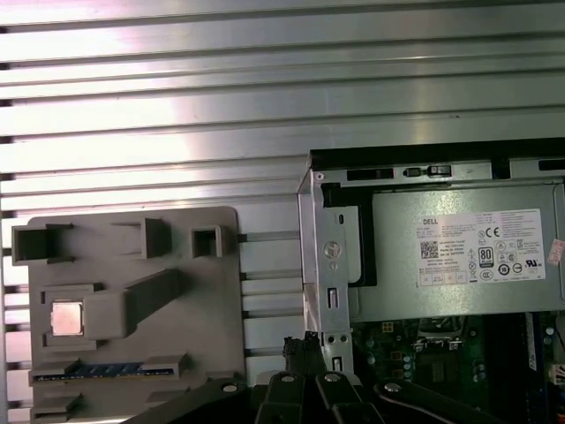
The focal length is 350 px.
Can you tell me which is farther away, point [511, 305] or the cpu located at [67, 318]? the cpu located at [67, 318]
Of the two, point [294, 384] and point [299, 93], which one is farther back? point [299, 93]
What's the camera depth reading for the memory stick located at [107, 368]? 34.6 cm
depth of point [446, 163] 20.0 cm
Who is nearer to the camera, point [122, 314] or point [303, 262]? point [122, 314]
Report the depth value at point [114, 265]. 36.0 cm
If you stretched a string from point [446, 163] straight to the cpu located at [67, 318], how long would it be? 36.5 cm
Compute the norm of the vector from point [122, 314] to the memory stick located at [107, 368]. 17.2 cm
